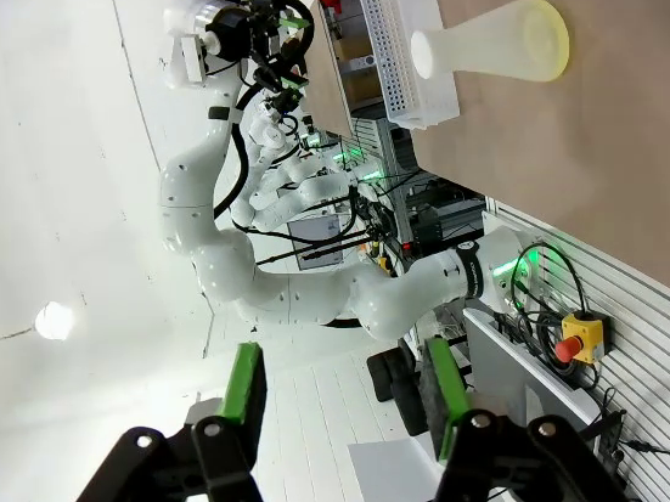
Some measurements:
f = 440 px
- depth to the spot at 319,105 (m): 2.37
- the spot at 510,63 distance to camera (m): 0.49
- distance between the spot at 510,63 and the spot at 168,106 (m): 4.21
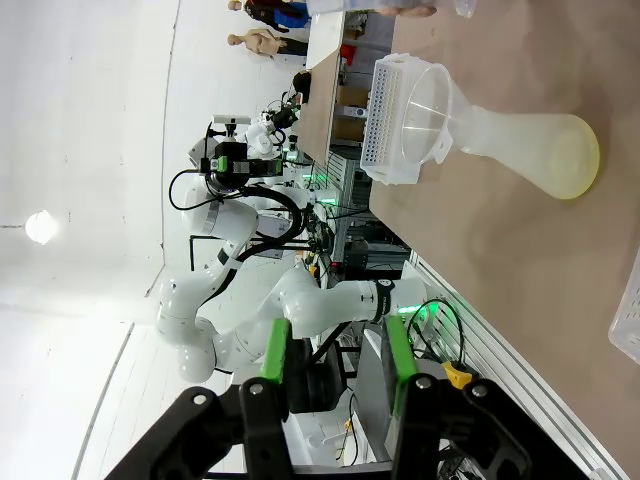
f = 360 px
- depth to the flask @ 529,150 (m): 0.32
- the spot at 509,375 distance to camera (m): 0.63
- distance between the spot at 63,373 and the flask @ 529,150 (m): 3.93
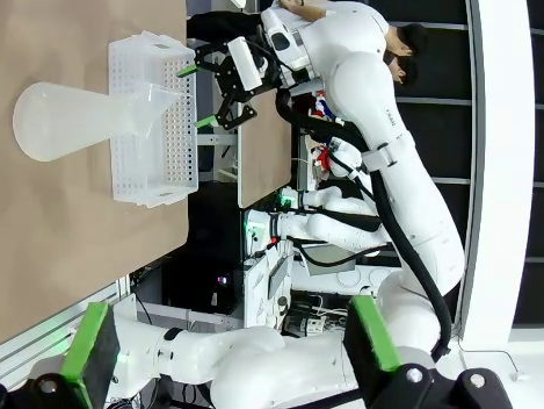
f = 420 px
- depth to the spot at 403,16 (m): 4.72
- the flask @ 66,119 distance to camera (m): 0.54
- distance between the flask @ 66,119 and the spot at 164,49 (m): 0.28
